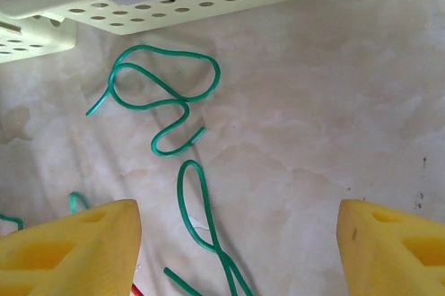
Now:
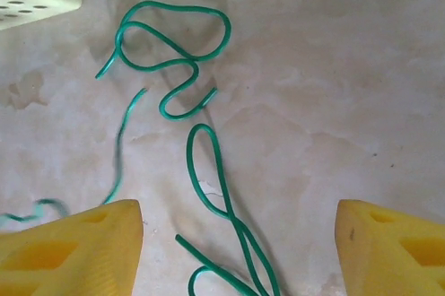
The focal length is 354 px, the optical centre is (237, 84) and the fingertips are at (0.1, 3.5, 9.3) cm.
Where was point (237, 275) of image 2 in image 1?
out of view
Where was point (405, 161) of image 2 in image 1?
[375, 194]
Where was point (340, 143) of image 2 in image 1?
[318, 179]
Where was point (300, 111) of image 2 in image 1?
[282, 149]
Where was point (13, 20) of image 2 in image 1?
[5, 56]
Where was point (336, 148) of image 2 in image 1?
[315, 183]
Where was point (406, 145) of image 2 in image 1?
[376, 180]
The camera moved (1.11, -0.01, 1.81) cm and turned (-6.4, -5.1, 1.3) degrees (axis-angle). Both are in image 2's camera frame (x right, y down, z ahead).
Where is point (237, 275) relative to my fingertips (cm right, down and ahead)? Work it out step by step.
Match in image 1: out of view, so can't triangulate
Depth: about 18.0 cm
Right of the camera = (x - centre x) * depth / focal length = (237 - 237) * 18.0 / 354 = 0.0 cm
Down from the camera = (y - centre y) * depth / focal length = (275 - 84) * 18.0 / 354 = 9.7 cm
From the fingertips = (right, down, depth) - fingertips = (0.0, 9.7, 18.0) - (0.1, 3.5, 9.3) = (-0.1, 6.2, 8.7) cm
Between the fingers? no
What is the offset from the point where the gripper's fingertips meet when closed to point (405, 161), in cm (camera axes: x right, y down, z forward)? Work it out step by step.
Match in image 1: (375, 194)
Lens distortion: small
Without the rotation = (375, 194) rotated by (6.4, 5.1, -1.3) degrees = (410, 152)
Parallax in y = 152 - 161 = -9 px, too small to triangulate
Depth: about 14.8 cm
Right of the camera = (x - centre x) * depth / focal length = (405 - 237) * 14.8 / 354 = 7.0 cm
Down from the camera = (y - centre y) * depth / focal length = (161 - 84) * 14.8 / 354 = 3.2 cm
From the fingertips = (right, down, depth) - fingertips = (7.0, 3.2, 14.8) - (0.1, 3.5, 9.3) = (6.9, -0.3, 5.5) cm
Between the fingers? no
